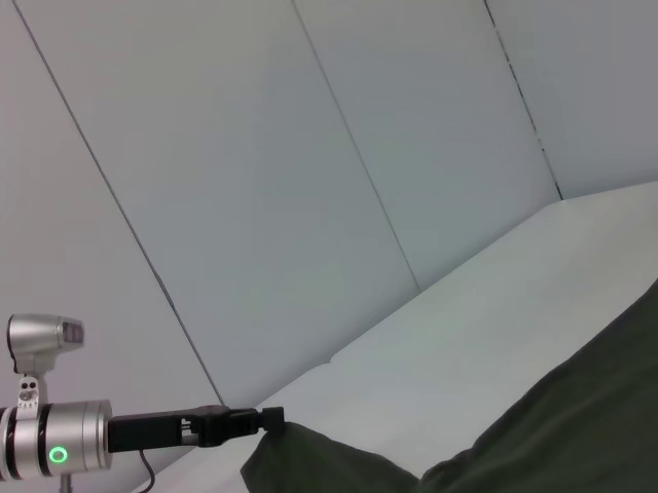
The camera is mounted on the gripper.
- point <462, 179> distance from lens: 112.0 centimeters.
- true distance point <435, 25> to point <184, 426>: 85.3 centimeters.
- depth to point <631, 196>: 101.3 centimeters.
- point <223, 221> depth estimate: 89.4 centimeters.
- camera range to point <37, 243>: 77.0 centimeters.
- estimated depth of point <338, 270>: 98.6 centimeters.
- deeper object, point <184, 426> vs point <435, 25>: Point <435, 25>.
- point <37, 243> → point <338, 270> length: 43.1 centimeters.
